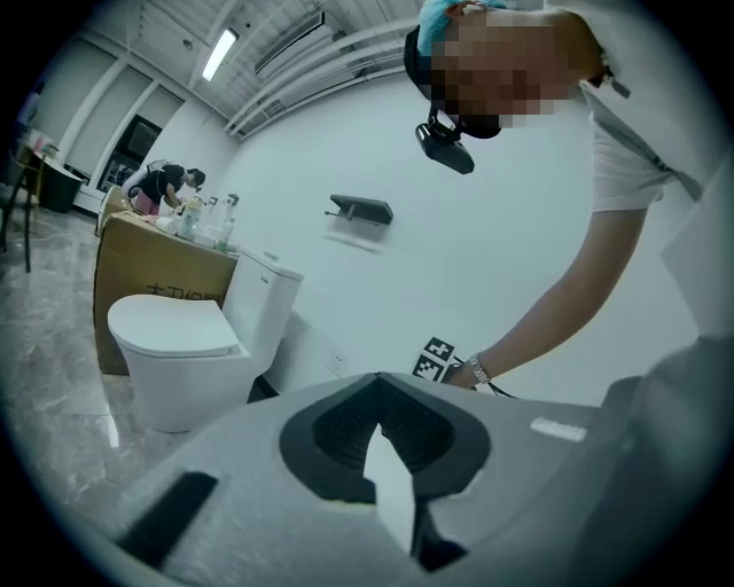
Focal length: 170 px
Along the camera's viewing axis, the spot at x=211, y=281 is 25 inches out.
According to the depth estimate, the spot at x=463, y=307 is 21 inches from the camera.
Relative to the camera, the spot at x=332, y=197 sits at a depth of 29 inches.
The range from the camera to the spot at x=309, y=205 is 37 inches.
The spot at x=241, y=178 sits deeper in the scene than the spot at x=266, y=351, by 44 inches.
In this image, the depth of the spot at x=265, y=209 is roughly 46 inches.
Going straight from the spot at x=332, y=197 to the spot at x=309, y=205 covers 11 inches.
